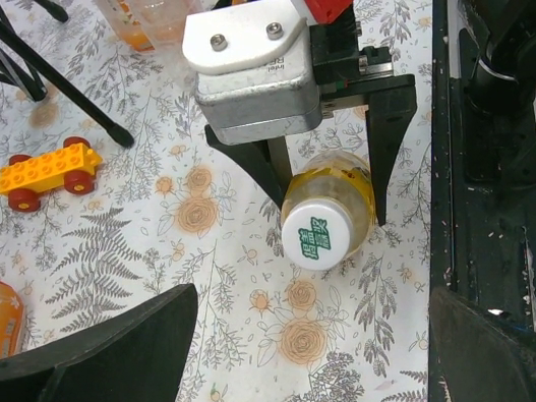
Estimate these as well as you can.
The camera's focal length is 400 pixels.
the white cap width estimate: 2.9 cm
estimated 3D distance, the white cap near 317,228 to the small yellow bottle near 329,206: 1.0 cm
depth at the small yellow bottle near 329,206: 16.3 cm
